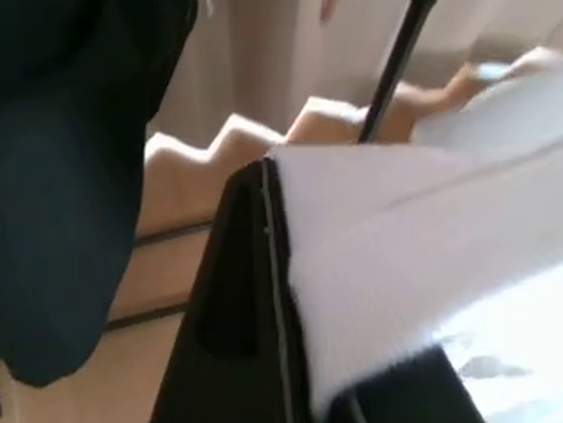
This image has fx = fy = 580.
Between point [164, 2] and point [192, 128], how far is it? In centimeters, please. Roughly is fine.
85 centimeters
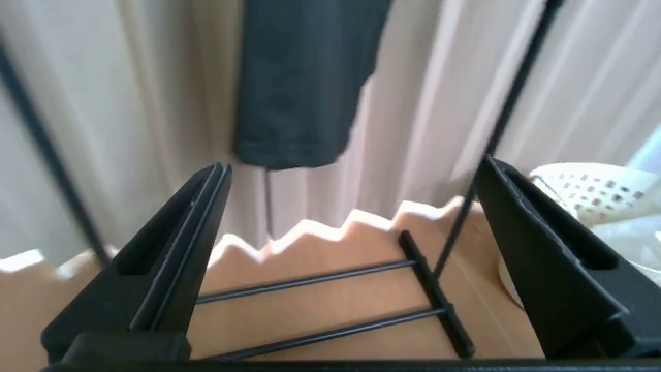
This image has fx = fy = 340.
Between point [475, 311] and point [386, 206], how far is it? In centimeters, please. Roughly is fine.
40 centimeters
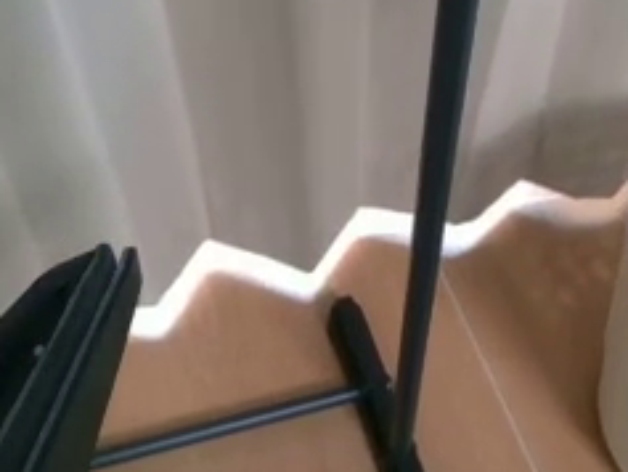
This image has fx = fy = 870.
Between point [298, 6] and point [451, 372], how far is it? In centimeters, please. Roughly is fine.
43 centimeters
